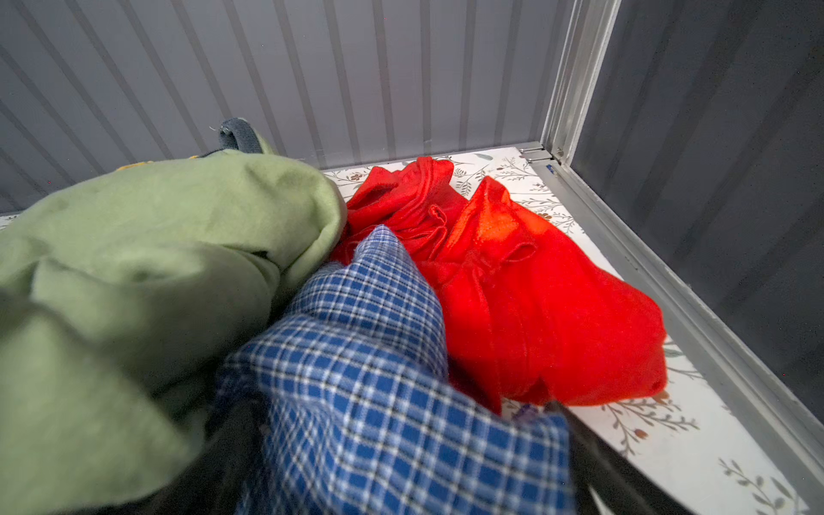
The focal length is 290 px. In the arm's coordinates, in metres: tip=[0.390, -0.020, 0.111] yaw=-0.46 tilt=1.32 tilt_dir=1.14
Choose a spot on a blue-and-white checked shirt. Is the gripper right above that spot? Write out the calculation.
Blue-and-white checked shirt: pixel (379, 442)
Where the gripper would land: (395, 416)
Gap right in the picture ≈ -0.001 m
Gap up in the picture ≈ -0.015 m
Picture right, in the arm's axes = (cos(yaw), sin(yaw)) = (cos(-0.46), sin(-0.46)) = (0.896, -0.444)
Picture up, in the arm's axes = (-sin(yaw), cos(yaw)) = (0.444, 0.896)
Move = gap right × picture right + gap up × picture up = -0.001 × (0.896, -0.444) + (-0.015) × (0.444, 0.896) = (-0.008, -0.013) m
New position = tip + move = (0.390, -0.020) + (-0.008, -0.013) = (0.382, -0.033) m
Length of the move = √((-0.008)² + (-0.013)²) = 0.015 m
Lined up (within 0.02 m)? 0.015 < 0.02, so yes
